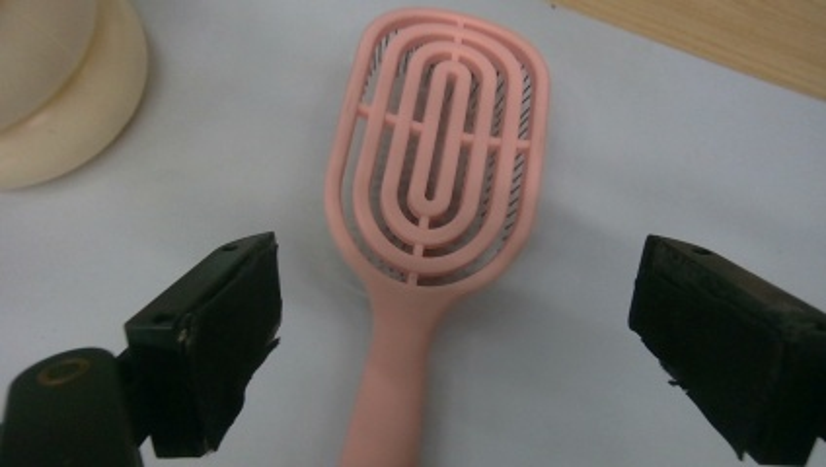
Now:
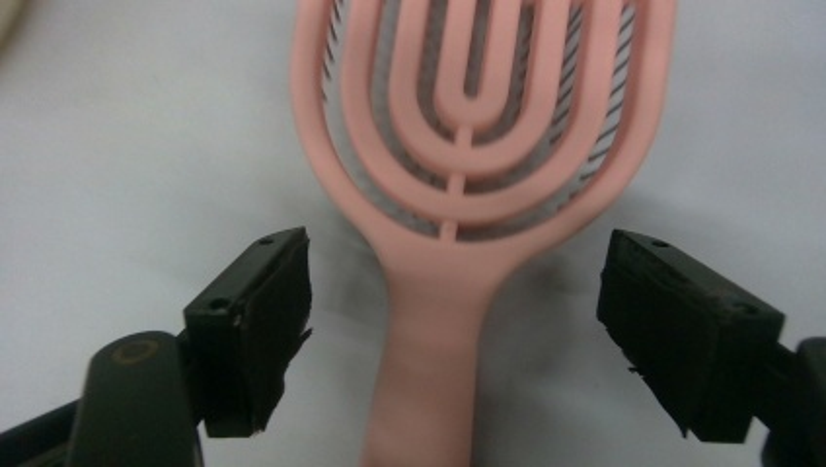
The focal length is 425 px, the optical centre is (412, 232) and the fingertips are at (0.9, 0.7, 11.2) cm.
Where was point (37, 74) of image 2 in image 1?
[134, 160]
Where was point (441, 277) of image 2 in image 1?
[406, 309]
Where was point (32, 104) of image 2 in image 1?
[126, 179]
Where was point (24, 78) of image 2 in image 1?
[124, 162]
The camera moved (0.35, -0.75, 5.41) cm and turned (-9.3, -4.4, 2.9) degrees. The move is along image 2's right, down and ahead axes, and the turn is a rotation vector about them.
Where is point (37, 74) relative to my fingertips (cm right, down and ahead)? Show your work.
Same point in image 1: (134, 160)
Lens distortion: small
Without the rotation = (134, 160) rotated by (9.3, 4.4, -2.9) degrees = (164, 105)
Parallax in x = 164 - 37 = 127 px
Pixels from centre = 164 - 412 = -248 px
Depth = (focal length * move right - pixels from centre * move ahead) / parallax = (425 * 0.35 - (-248) * 5.41) / 127 = (148.75 - (-1341.68)) / 127 = 1490.43 / 127 = 11.7 cm
Right of the camera = (x - centre x) * depth / focal length = (37 - 412) * 11.7 / 425 = -10.3 cm
Down from the camera = (y - centre y) * depth / focal length = (74 - 232) * 11.7 / 425 = -4.3 cm
From the fingertips = (right, down, depth) - fingertips = (-10.3, -4.3, 11.7) - (0.9, 0.7, 11.2) = (-11.2, -5.0, 0.5) cm
Between the fingers? no
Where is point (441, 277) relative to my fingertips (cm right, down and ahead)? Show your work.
Same point in image 1: (406, 309)
Lens distortion: small
Without the rotation = (406, 309) rotated by (9.3, 4.4, -2.9) degrees = (441, 239)
Parallax in y = 239 - 277 = -38 px
Pixels from centre = 239 - 232 = 7 px
Depth = (focal length * move down - pixels from centre * move ahead) / parallax = (425 * (-0.75) - 7 * 5.41) / (-38) = (-318.75 - 37.87) / (-38) = -356.62 / (-38) = 9.4 cm
Right of the camera = (x - centre x) * depth / focal length = (441 - 412) * 9.4 / 425 = 0.6 cm
Down from the camera = (y - centre y) * depth / focal length = (277 - 232) * 9.4 / 425 = 1.0 cm
From the fingertips = (right, down, depth) - fingertips = (0.6, 1.0, 9.4) - (0.9, 0.7, 11.2) = (-0.3, 0.3, -1.8) cm
Between the fingers? yes
